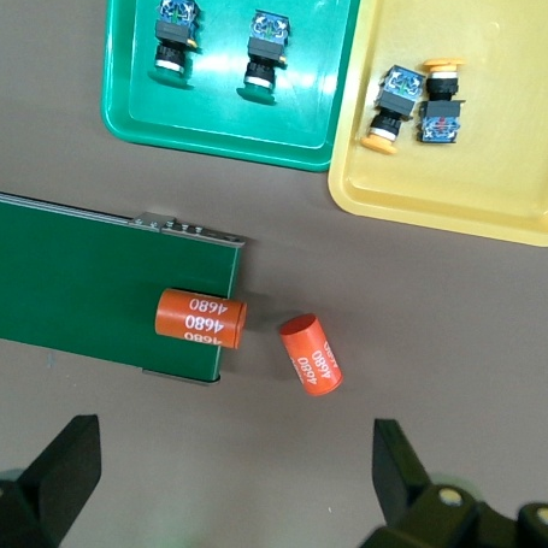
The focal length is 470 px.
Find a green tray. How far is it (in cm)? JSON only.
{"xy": [208, 119], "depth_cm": 49.0}
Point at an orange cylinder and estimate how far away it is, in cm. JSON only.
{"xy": [305, 340], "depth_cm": 50.4}
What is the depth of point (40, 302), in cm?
48.1
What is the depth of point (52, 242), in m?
0.463
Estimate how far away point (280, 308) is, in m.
0.544
